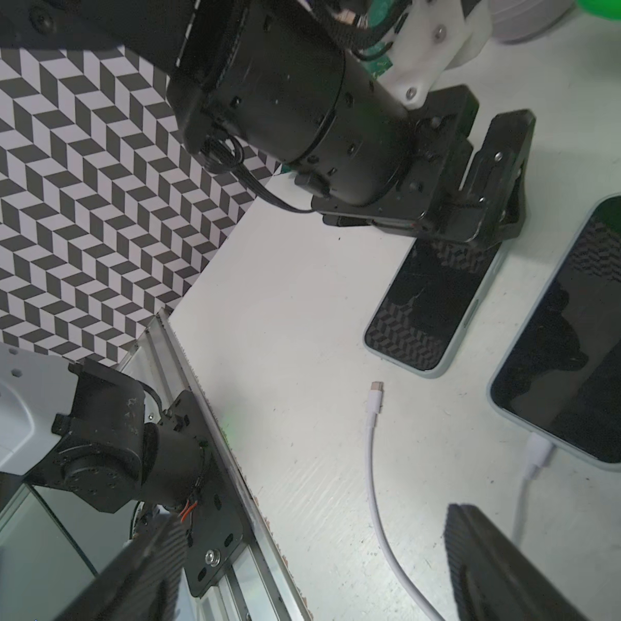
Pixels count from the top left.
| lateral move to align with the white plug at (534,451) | 136 mm right |
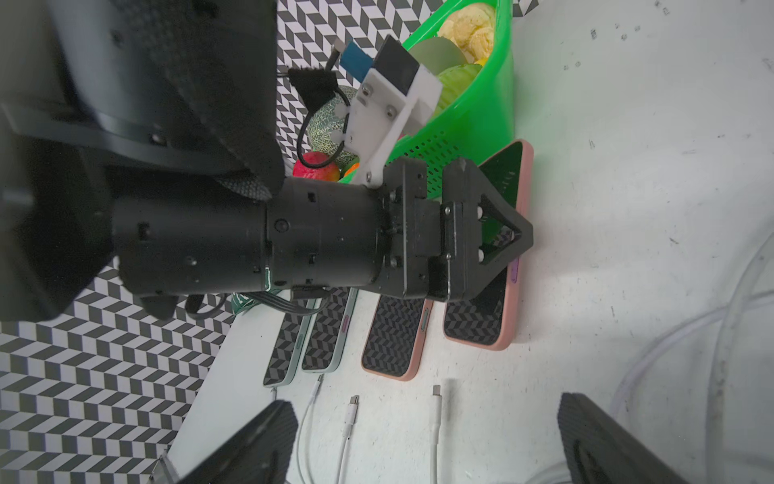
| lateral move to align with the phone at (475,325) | 49 mm right |
